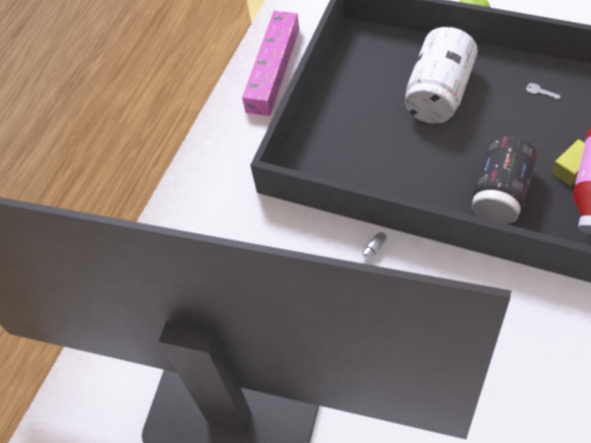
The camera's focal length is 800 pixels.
Along the camera's viewing axis, the monitor at pixel (216, 319) is 0.791 m out.
The jar at pixel (504, 179) lies at roughly 1.119 m from the camera.
The distance from the camera to the spot at pixel (306, 90) is 1.310 m.
From where the picture was taken, the spot at pixel (378, 29) is about 1.385 m away.
The distance from the camera to the key at pixel (537, 90) is 1.280 m.
The direct distance between the box at pixel (270, 63) and the monitor at pixel (216, 319) works out to 0.640 m.
